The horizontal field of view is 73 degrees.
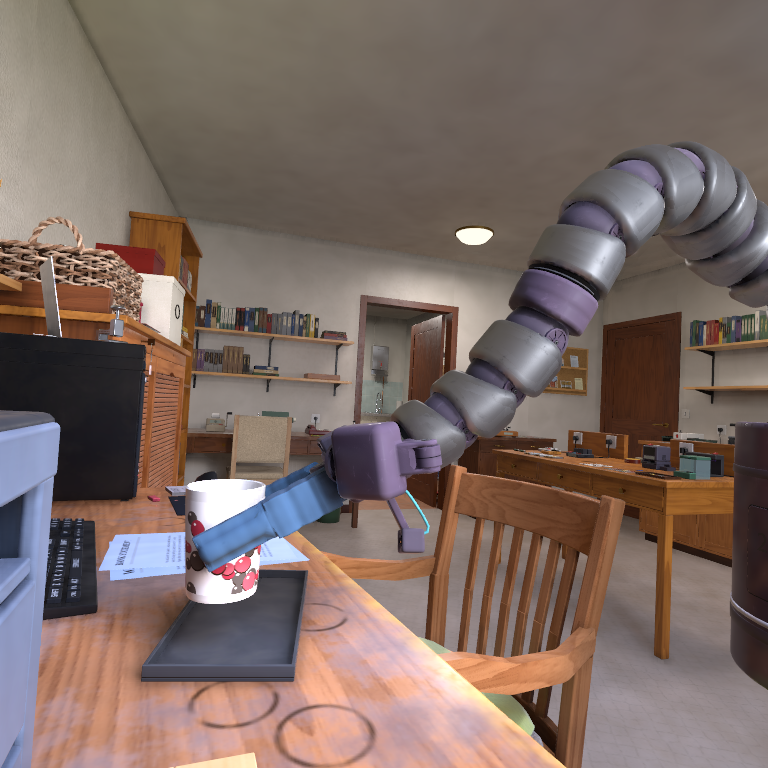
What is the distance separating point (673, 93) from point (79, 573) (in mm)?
2987

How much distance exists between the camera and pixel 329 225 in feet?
14.787

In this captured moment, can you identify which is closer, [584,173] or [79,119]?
[79,119]

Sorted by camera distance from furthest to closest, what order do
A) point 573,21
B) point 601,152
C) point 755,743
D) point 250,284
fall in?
1. point 250,284
2. point 601,152
3. point 573,21
4. point 755,743

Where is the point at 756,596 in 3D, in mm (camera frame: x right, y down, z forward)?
(490, 279, 674)

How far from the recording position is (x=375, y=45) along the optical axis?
7.284 feet

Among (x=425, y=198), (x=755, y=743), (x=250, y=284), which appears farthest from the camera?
(x=250, y=284)

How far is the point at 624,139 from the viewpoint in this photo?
2.862m

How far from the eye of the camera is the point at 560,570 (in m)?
3.456

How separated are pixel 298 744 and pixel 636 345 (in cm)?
585.5

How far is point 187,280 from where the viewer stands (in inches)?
141.82

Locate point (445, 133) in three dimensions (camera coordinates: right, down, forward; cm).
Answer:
(34.8, -141.7, 289.9)

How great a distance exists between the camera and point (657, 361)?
523.6 centimetres

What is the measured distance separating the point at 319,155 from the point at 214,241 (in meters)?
1.739

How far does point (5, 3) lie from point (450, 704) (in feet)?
7.426

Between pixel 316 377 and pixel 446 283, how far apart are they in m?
1.748

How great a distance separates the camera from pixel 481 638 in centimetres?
116.5

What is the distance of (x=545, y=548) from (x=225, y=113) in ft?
12.109

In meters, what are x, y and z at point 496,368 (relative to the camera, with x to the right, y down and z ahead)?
(0.118, -0.016, 0.538)

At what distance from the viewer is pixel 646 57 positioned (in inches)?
86.80

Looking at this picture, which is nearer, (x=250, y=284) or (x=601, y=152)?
(x=601, y=152)

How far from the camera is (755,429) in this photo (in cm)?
69.2

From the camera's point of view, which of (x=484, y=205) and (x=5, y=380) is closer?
(x=5, y=380)
